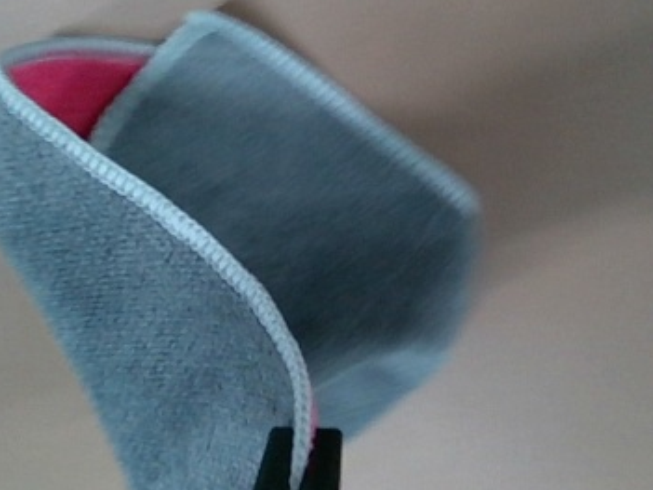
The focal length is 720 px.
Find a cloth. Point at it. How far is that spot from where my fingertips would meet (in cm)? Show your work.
Where the fingertips would meet: at (308, 472), depth ≈ 16.4 cm
Cloth: at (337, 239), depth ≈ 20.7 cm
Ahead = object depth − fingertip depth = 20.7 − 16.4 = 4.3 cm
Right of the fingertips ≈ 0.6 cm
Down from the fingertips ≈ -5.1 cm
Total distance = √(ahead² + right² + down²) = √(4.3² + 0.6² + (-5.1)²) = 6.7 cm
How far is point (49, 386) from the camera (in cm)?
27.2
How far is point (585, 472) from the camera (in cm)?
30.3
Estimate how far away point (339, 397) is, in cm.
21.9
